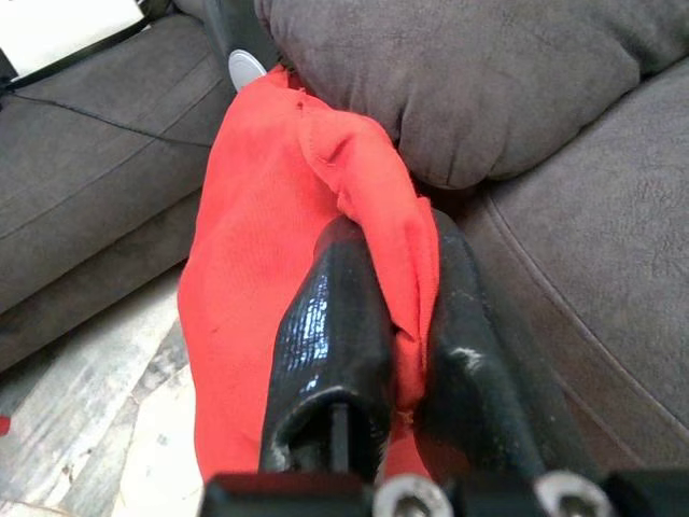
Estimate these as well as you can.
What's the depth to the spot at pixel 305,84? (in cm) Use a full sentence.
Looking through the camera, the spot at pixel 305,84 is about 32.8 centimeters away.
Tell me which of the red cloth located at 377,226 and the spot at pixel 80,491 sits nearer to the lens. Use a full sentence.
Of the red cloth located at 377,226 and the spot at pixel 80,491, the camera is closer to the red cloth located at 377,226.
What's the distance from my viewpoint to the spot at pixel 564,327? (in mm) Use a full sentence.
The spot at pixel 564,327 appears at a camera distance of 224 millimeters.
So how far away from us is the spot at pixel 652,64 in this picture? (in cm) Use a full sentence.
The spot at pixel 652,64 is at a depth of 25.0 centimeters.
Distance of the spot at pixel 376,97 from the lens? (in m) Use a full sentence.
Looking through the camera, the spot at pixel 376,97 is about 0.236 meters away.
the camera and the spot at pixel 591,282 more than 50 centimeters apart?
no
